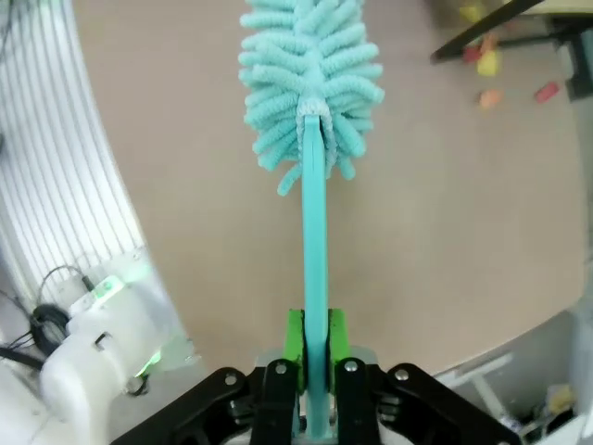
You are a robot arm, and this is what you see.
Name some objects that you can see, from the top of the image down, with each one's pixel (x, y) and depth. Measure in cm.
1. orange block: [489, 43]; 30.5 cm
2. red block: [471, 54]; 31.1 cm
3. yellow block: [488, 64]; 31.3 cm
4. red block: [549, 90]; 31.7 cm
5. orange block: [487, 99]; 32.7 cm

